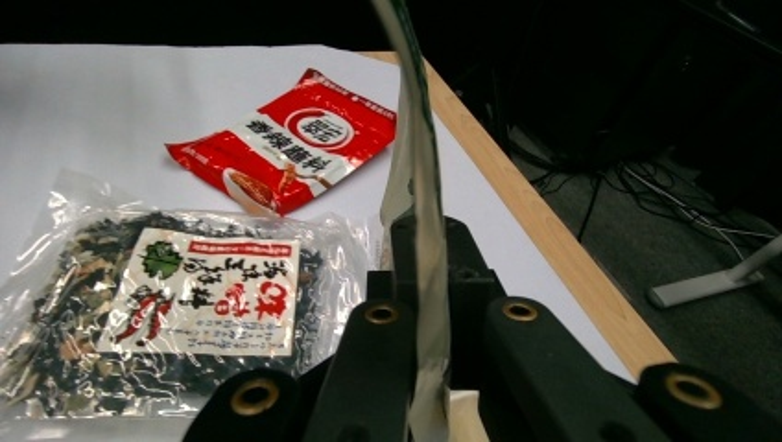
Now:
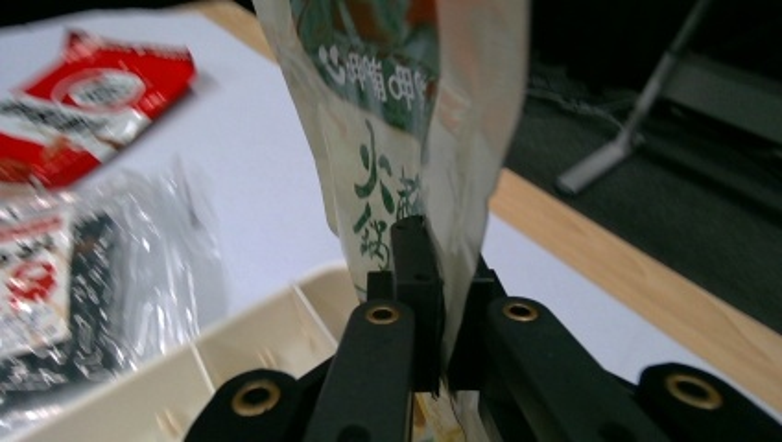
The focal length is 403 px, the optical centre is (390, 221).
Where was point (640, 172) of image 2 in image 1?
[748, 312]
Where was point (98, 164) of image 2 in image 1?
[312, 199]
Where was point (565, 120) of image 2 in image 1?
[678, 228]
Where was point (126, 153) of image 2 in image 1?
[330, 195]
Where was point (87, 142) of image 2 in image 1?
[307, 176]
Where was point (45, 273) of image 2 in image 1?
[280, 294]
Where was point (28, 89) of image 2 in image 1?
[270, 112]
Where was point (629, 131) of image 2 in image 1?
[750, 266]
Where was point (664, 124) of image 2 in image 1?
out of view
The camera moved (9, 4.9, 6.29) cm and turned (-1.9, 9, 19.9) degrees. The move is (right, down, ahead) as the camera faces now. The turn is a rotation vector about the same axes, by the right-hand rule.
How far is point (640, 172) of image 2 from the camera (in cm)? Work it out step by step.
Same point in image 1: (748, 312)
Lens distortion: small
Without the rotation = (748, 312) rotated by (1.9, -9, -19.9) degrees = (654, 187)
Shift in y = 187 - 172 = 15 px
Pixels from centre = 187 - 221 = -34 px
Depth = (focal length * move down - pixels from centre * move ahead) / shift = (403 * 4.9 - (-34) * 6.29) / 15 = (1974.7 - (-213.86)) / 15 = 2188.56 / 15 = 145.9 cm
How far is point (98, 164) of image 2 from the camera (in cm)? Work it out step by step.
Same point in image 1: (312, 199)
Lens distortion: small
Without the rotation = (312, 199) rotated by (1.9, -9, -19.9) degrees = (239, 225)
Shift in x = 239 - 98 = 141 px
Pixels from centre = 239 - 390 = -151 px
Depth = (focal length * move right - pixels from centre * move ahead) / shift = (403 * 9 - (-151) * 6.29) / 141 = (3627 - (-949.79)) / 141 = 4576.79 / 141 = 32.5 cm
